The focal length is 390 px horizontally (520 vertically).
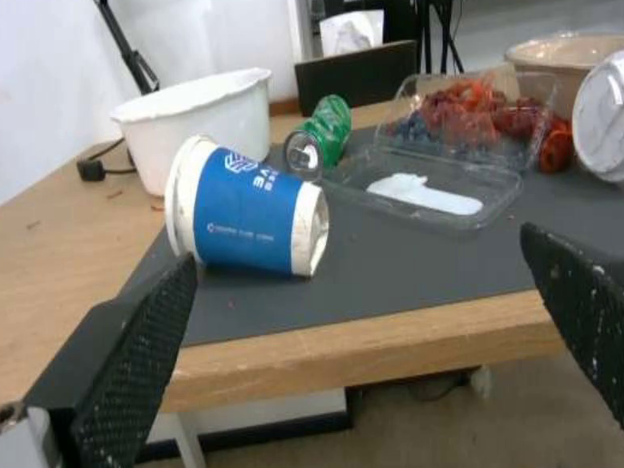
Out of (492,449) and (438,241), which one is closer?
(438,241)

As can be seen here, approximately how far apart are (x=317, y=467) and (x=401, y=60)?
0.84 m

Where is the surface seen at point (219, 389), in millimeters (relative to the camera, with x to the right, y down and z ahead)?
(-62, 78, 263)

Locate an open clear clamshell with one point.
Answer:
[452,166]

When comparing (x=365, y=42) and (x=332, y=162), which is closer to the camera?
(x=332, y=162)

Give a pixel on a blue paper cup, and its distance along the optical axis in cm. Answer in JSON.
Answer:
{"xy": [248, 208], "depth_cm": 30.6}

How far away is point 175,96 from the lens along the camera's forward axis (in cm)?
63.3

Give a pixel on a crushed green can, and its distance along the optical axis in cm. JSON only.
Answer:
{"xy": [323, 130], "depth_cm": 46.9}

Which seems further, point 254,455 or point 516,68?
point 254,455

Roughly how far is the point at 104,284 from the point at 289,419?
918mm

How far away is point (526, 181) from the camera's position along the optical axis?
15.05 inches

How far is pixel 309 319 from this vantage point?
0.921 ft

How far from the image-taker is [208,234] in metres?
0.32

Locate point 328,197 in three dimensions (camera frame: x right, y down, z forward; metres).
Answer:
(0.019, -0.030, 0.433)

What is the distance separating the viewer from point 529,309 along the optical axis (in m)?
0.25

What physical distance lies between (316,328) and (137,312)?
191 mm

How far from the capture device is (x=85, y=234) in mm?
487

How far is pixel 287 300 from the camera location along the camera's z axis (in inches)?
11.91

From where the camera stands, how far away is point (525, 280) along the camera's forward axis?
267 millimetres

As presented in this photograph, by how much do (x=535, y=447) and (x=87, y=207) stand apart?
44.06 inches
